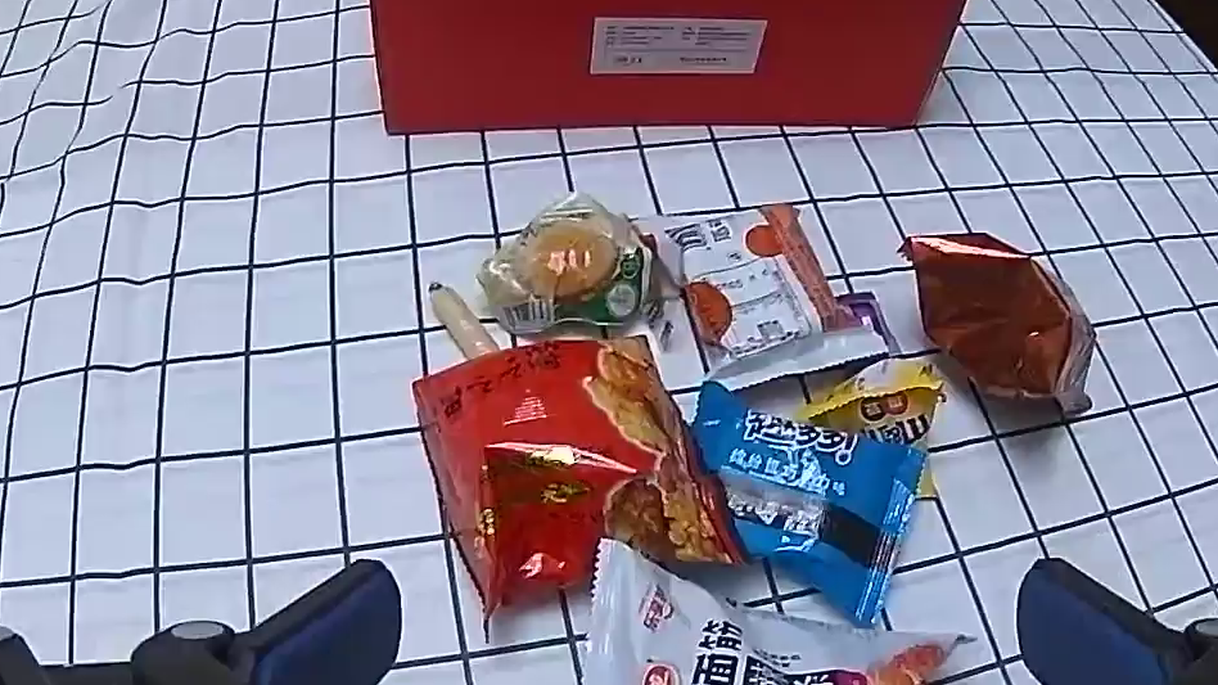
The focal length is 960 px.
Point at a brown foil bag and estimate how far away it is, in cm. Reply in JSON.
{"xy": [995, 309], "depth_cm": 38.2}
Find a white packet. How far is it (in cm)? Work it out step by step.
Pixel: (673, 657)
Opposite edges: (584, 650), (926, 678)
Span in the image = sqrt((926 - 584)^2 + (678 - 650)^2) = 343 px
True span: about 11.0 cm
Depth = focal length * true span / span in the image = 960 * 11.0 / 343 = 30.8 cm
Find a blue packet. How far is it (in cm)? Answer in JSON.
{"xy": [817, 500], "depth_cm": 34.0}
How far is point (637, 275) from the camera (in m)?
0.394
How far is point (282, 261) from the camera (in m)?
0.400
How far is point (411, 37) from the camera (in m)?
0.404
